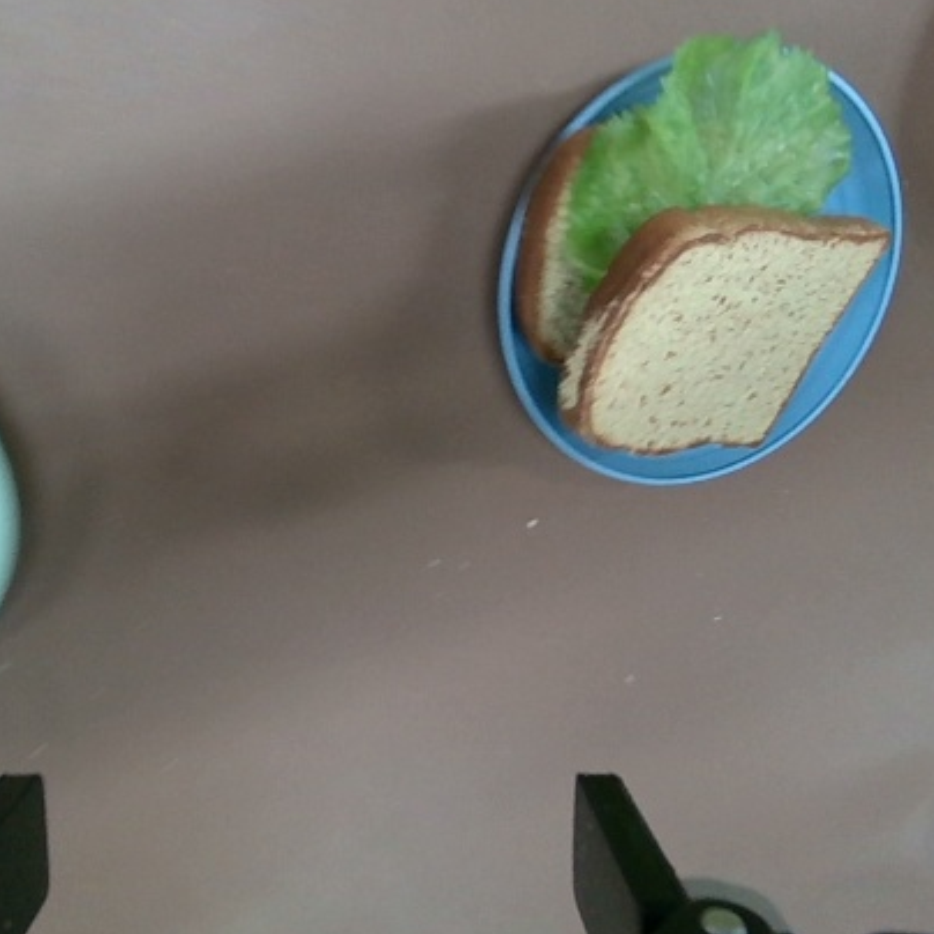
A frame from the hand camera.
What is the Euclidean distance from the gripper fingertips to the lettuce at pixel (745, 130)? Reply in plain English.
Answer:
31.4 centimetres.
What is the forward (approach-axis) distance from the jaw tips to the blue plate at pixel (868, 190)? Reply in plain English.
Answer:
26.6 centimetres ahead.
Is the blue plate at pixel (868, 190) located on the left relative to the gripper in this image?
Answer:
nope
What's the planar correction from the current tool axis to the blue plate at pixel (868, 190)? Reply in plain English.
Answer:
Move the gripper 24.2 centimetres to the right and 16.2 centimetres up.
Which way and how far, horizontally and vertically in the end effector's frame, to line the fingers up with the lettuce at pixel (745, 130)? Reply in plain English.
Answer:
The alignment correction needed for the lettuce at pixel (745, 130) in the end effector's frame is 16.0 centimetres to the right and 17.4 centimetres up.
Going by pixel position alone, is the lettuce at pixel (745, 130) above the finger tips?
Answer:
Yep.
